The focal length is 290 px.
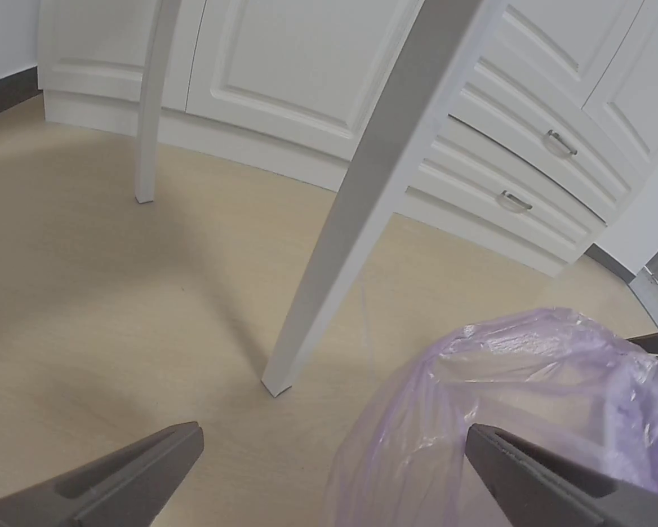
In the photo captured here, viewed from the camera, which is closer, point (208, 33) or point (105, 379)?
point (105, 379)

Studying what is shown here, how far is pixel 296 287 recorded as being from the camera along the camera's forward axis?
41.5 centimetres

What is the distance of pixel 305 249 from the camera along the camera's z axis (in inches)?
19.09

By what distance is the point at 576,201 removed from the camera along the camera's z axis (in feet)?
2.15

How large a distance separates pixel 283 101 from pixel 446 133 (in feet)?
1.13

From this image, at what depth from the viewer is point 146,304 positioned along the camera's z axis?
12.00 inches

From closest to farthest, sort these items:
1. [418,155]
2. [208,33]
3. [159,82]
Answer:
[418,155] < [159,82] < [208,33]

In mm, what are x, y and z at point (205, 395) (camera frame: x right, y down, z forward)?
(-123, 129, 258)

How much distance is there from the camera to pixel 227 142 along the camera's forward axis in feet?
1.96

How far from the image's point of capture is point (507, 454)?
0.06 metres

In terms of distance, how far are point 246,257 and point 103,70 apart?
52.9 centimetres

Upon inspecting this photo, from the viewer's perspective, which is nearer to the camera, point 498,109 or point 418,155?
point 418,155

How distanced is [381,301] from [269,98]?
17.46 inches

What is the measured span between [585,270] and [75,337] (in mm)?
1824

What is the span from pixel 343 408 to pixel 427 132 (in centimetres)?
28.5

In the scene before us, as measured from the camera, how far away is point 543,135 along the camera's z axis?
1.795 feet

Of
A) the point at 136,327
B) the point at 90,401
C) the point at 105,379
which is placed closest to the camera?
the point at 90,401

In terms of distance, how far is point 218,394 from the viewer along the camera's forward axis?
10.38 inches

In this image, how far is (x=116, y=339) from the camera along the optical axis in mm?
261

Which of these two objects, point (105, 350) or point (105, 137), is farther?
point (105, 137)

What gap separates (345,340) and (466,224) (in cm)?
54.7

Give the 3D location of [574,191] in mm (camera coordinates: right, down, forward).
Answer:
(659, -205, 634)

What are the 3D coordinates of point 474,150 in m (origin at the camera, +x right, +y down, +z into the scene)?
(0.324, -0.258, 0.593)
